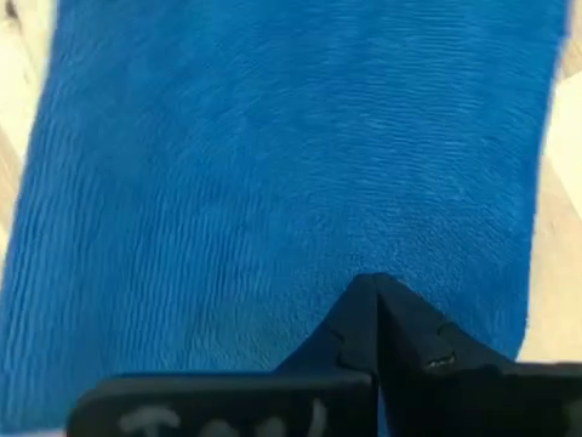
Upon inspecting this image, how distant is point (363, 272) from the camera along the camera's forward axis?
0.376 ft

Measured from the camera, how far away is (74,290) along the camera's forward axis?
4.65 inches

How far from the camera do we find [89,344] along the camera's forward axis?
4.61 inches

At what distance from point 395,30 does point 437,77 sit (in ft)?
0.062

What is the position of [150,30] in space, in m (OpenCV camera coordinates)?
(-0.041, -0.055, 0.120)

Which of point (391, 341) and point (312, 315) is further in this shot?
point (312, 315)

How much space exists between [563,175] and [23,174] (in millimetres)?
161

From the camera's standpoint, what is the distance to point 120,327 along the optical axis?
117mm

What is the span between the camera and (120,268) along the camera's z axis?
11.8cm

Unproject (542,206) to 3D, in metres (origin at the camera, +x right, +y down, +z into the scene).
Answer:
(0.077, -0.004, 0.112)

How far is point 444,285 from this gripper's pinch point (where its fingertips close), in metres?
0.025

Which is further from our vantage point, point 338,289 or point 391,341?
point 338,289

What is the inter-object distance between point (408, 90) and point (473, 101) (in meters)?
0.020

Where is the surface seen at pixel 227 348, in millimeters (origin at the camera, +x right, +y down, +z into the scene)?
(-18, 37, 115)

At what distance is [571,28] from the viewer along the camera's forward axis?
0.373ft

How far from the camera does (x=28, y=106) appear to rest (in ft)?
0.420

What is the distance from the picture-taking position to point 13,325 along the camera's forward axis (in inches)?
4.64

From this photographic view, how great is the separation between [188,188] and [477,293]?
0.091 metres

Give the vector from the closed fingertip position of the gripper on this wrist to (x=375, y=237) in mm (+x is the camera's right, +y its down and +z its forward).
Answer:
(4, -13, 8)

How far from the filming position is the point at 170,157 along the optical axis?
0.119 meters

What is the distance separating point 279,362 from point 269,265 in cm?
2.8

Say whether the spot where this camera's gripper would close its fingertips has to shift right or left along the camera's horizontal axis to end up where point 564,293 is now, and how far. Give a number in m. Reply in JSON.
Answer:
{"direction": "right", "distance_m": 0.061}

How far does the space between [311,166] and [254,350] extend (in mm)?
56

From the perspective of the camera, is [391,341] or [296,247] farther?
[296,247]
